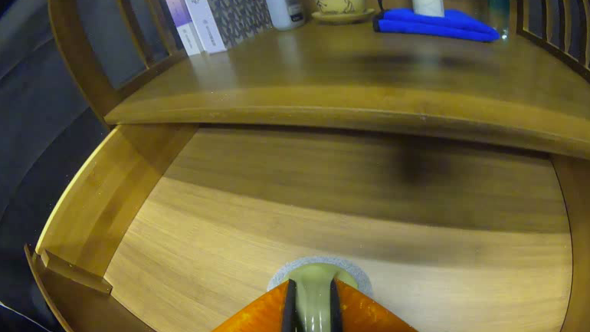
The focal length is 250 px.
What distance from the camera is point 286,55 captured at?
8.16 inches

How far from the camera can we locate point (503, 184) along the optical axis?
0.176 m

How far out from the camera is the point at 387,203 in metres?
0.194

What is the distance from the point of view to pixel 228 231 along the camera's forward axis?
0.209 m

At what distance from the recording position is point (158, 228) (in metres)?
0.229

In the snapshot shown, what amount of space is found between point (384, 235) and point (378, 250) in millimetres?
15

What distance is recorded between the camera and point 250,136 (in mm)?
301

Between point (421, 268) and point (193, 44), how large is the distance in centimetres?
42.1

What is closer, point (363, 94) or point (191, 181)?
point (363, 94)

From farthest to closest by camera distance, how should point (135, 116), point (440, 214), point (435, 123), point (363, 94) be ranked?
point (135, 116) > point (440, 214) > point (363, 94) > point (435, 123)

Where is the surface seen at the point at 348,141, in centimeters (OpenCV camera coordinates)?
(5.5, -3.0, 25.6)

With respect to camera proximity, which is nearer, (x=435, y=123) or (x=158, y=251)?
(x=435, y=123)

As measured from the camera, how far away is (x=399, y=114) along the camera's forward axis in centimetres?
11.1

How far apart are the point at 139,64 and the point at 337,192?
32.0cm

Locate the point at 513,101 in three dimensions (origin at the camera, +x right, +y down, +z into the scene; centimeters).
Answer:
(12.7, -4.6, 10.1)

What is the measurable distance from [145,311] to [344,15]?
1.424 ft

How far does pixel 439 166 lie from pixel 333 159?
0.339 ft

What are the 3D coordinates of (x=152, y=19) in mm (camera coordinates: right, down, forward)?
(-210, -244, 256)

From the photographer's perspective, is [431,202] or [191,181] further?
[191,181]

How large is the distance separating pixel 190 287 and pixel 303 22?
0.396 metres

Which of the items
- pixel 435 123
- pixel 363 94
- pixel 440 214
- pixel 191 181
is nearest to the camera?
pixel 435 123

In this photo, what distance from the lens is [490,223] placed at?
0.507ft

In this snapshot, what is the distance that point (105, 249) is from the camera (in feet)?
0.685
